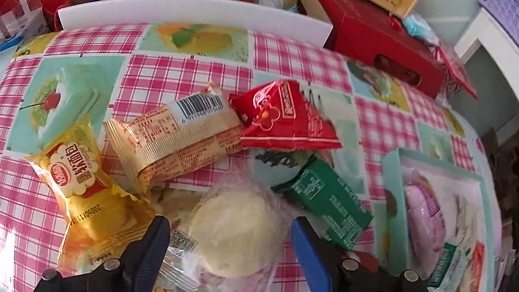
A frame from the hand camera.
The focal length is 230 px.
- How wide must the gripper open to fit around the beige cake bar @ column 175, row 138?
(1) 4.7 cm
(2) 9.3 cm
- 1
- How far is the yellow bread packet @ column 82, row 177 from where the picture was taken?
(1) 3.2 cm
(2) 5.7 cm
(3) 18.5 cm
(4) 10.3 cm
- 4
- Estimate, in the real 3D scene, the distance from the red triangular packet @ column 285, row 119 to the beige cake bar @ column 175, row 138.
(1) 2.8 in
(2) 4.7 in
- 1
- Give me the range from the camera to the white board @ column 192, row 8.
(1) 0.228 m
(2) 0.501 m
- 1
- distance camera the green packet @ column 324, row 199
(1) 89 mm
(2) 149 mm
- 2
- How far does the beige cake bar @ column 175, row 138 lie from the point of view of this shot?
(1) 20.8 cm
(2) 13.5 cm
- 2
